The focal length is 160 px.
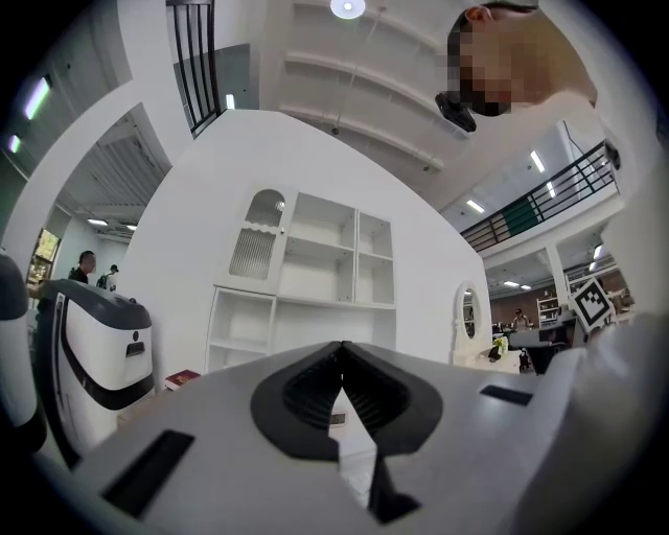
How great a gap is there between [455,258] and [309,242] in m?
1.737

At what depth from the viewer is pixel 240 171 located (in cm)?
112.9

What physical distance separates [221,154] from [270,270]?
1.450 meters

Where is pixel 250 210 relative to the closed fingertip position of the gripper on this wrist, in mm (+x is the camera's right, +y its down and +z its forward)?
(-476, -362, 648)

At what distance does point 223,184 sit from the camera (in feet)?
3.456

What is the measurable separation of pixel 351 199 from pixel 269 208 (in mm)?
816

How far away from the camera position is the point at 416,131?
11.863ft

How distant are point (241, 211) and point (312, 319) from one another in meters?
0.770

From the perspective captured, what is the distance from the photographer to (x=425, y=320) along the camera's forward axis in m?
1.232

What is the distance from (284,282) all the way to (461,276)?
74.87 inches

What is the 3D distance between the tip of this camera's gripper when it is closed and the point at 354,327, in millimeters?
1036

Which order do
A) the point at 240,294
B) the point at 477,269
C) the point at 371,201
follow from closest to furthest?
the point at 240,294 → the point at 371,201 → the point at 477,269

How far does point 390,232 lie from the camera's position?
1090mm

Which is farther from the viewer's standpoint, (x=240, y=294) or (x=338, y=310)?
(x=338, y=310)

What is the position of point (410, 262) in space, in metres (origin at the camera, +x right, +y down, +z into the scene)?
(0.657, -0.045, 1.349)

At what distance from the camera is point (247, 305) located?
89.4 centimetres

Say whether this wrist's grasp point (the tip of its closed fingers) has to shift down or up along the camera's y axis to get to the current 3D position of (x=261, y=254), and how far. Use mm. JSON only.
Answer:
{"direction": "up", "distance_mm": 119}

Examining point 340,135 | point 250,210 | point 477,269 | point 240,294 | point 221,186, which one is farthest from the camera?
point 340,135

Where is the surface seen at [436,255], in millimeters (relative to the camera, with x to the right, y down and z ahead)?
(1049, -131, 1513)

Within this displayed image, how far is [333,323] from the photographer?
1037 mm

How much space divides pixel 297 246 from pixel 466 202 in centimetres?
668.9

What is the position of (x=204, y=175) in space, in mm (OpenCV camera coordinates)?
(-1179, -825, 1030)

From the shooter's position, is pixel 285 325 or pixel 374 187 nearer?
pixel 285 325

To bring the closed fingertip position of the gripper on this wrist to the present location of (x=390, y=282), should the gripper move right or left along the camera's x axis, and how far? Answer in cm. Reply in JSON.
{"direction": "right", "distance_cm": 33.8}

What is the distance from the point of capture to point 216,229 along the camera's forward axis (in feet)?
3.124

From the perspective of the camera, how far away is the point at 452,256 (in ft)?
5.312

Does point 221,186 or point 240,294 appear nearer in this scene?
point 240,294
